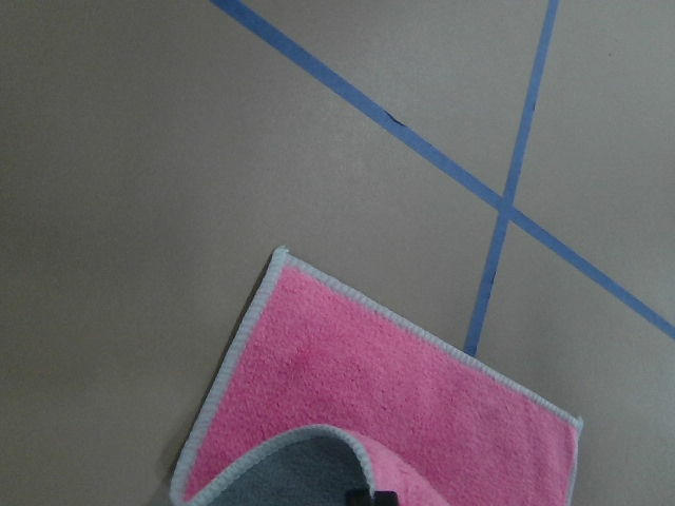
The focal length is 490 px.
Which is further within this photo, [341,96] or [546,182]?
[546,182]

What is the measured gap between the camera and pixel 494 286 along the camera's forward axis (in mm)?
305

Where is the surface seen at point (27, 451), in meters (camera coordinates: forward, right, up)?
(0.178, -0.113, -0.072)

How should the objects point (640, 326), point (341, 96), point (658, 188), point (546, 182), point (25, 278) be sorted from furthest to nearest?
point (658, 188) → point (640, 326) → point (546, 182) → point (341, 96) → point (25, 278)

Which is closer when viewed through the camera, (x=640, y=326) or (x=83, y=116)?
(x=83, y=116)

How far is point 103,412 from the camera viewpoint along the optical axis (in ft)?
0.627

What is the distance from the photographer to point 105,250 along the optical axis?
0.198 m

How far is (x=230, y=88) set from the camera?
232 millimetres

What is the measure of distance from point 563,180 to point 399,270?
16.7cm

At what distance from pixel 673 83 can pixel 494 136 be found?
262 mm

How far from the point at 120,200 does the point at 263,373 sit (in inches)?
3.79

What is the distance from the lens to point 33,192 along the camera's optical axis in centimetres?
18.7

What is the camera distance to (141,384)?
0.653 ft

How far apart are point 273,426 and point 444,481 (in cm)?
10.7

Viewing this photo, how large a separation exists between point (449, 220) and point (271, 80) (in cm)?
12.9

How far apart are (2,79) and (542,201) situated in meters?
0.312

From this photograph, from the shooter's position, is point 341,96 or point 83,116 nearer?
point 83,116

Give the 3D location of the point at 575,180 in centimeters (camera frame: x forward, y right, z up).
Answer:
(36.0, 17.5, 5.5)

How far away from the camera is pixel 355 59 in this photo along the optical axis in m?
0.271

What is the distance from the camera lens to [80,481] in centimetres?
18.5

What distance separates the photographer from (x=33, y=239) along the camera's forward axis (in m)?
0.186

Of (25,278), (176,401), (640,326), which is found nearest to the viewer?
(25,278)

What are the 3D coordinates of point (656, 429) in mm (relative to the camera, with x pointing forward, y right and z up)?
(381, 250, -137)
